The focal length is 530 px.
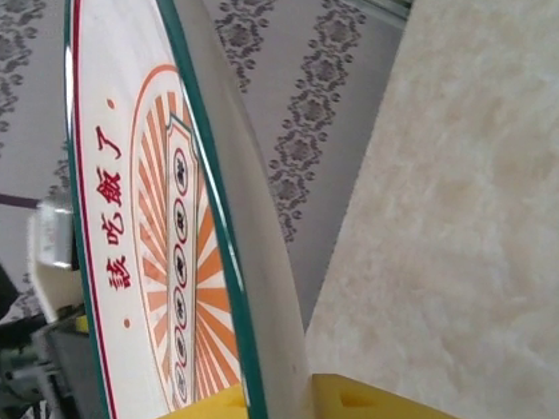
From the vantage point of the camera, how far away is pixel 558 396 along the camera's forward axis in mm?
330

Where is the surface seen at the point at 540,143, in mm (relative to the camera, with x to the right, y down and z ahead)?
(205, -52, 405)

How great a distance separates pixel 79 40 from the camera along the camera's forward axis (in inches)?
6.73

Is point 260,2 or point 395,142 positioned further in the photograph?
point 260,2

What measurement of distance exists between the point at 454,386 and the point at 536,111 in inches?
9.14

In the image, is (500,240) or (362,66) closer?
(500,240)

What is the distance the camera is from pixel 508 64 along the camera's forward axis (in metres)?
0.47

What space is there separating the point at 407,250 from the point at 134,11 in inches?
17.57

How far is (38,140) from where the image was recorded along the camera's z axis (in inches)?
25.94

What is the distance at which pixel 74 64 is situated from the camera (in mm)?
181

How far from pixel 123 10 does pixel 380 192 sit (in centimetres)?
51.3

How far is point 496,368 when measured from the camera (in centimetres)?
38.4

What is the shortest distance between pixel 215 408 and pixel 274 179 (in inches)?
26.67

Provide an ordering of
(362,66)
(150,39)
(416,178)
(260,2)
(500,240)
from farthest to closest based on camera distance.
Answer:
(362,66) > (260,2) > (416,178) > (500,240) > (150,39)

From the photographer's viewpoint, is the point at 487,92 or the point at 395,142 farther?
the point at 395,142

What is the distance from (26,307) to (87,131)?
57.1 centimetres

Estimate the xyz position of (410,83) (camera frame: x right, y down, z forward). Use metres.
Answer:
(0.160, -0.154, 0.636)

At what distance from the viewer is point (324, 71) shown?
2.444 feet

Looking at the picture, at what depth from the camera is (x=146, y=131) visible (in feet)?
0.54

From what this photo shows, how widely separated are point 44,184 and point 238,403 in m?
0.66

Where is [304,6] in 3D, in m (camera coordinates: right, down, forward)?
(0.035, -0.282, 0.722)

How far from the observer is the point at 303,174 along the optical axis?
76.0cm

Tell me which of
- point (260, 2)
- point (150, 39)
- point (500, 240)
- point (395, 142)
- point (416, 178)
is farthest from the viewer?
point (260, 2)
